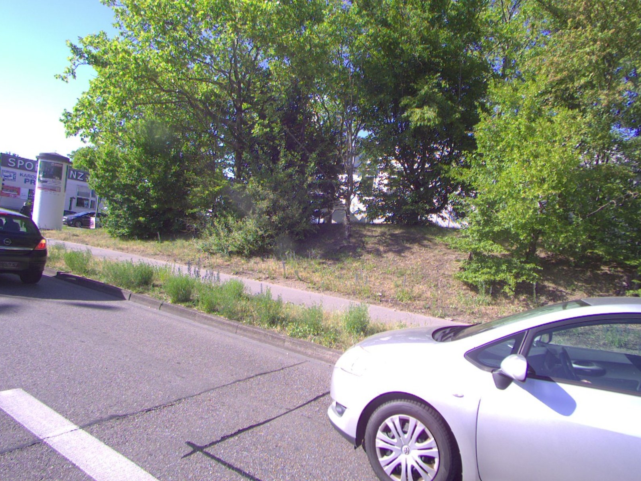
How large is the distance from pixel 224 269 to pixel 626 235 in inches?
432

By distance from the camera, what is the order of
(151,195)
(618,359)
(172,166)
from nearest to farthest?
(618,359), (151,195), (172,166)

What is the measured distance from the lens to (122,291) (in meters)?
8.46

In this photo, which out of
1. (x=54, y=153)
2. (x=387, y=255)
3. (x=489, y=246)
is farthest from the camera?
(x=54, y=153)

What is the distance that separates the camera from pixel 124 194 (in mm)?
17494

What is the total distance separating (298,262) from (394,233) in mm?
4091

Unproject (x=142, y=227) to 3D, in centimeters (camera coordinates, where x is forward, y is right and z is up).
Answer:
(1812, -806, 53)

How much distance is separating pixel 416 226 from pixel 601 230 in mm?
7004

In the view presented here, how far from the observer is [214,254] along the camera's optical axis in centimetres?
1483

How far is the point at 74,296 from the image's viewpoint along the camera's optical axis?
7900 mm

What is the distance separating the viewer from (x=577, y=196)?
31.6 feet

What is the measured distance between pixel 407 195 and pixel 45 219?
19.0 m

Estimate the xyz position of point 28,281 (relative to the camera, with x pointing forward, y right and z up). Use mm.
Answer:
(8426, -6105, -823)

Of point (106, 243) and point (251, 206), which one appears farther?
point (106, 243)

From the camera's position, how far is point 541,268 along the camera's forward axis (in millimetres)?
9406

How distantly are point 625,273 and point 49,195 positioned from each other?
25147mm

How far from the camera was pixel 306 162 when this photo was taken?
1883cm

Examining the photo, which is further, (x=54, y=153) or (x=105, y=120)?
(x=54, y=153)

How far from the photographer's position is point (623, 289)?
8.83m

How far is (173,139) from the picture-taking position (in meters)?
19.5

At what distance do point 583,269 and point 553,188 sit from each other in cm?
299

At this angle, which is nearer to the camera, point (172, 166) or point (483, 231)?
point (483, 231)

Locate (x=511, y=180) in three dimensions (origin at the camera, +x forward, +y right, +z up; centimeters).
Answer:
(898, 437, 132)
